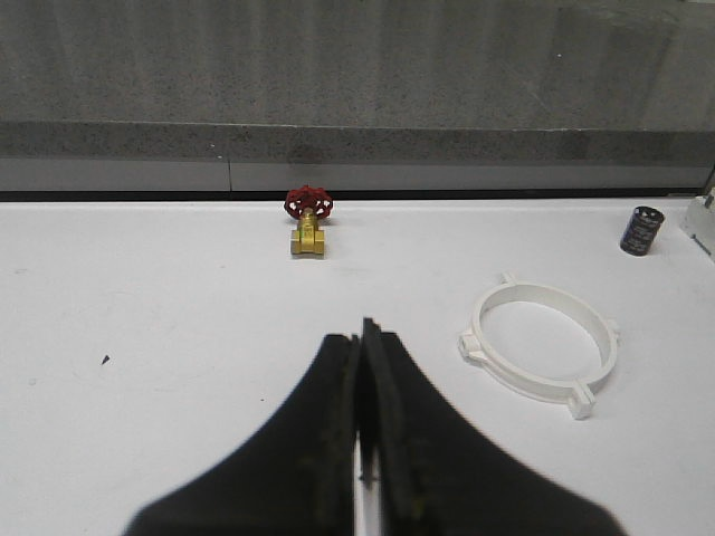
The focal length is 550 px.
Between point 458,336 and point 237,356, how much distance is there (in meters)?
0.192

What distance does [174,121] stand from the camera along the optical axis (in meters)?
0.572

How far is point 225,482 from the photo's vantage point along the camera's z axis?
6.4 cm

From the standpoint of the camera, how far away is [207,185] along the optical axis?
631 millimetres

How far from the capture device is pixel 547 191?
679 millimetres

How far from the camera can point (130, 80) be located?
23.96 inches

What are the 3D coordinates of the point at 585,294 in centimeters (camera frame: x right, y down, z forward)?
(22.3, 5.0, 53.9)

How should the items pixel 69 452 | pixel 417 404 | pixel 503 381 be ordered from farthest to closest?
pixel 503 381
pixel 69 452
pixel 417 404

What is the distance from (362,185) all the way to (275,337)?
245 mm

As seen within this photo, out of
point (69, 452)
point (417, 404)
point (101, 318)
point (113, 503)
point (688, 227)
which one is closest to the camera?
point (417, 404)

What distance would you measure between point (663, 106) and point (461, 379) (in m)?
0.461

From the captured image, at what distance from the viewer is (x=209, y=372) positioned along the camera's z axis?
439 millimetres

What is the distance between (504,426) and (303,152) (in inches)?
13.76

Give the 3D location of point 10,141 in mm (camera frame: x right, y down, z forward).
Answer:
(-355, -104, 563)

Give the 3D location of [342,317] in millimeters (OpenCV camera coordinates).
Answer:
(-15, 68, 497)

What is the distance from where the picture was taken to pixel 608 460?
39.6 cm

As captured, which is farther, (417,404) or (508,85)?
(508,85)

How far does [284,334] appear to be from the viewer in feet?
1.563

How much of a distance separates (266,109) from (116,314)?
27.0 cm

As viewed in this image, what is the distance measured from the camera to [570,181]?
0.670 m

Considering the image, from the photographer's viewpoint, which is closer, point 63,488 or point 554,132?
point 63,488

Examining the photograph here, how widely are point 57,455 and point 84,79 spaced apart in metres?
0.414

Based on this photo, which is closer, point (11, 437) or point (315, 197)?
point (11, 437)
